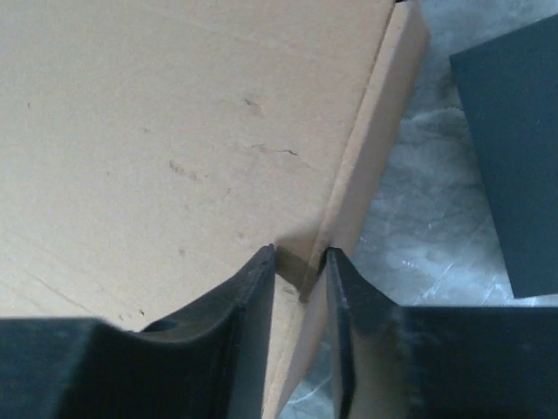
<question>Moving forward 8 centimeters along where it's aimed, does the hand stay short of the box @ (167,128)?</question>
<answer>No</answer>
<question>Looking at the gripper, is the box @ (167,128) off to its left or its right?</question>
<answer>left</answer>
